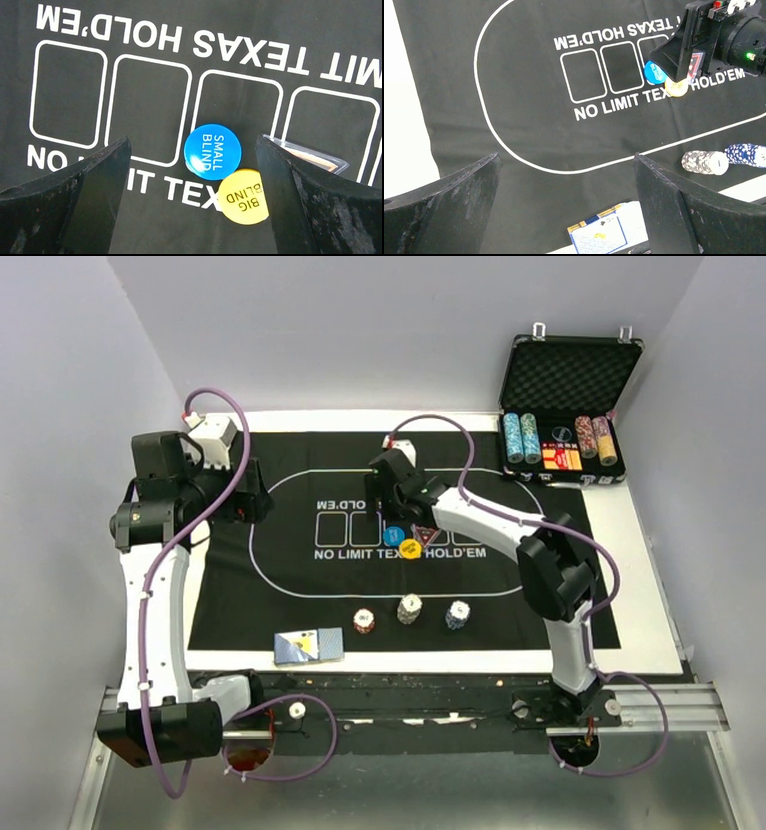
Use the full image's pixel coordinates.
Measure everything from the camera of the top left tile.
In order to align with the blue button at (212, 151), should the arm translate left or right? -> right
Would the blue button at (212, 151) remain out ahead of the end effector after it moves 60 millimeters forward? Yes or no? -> no
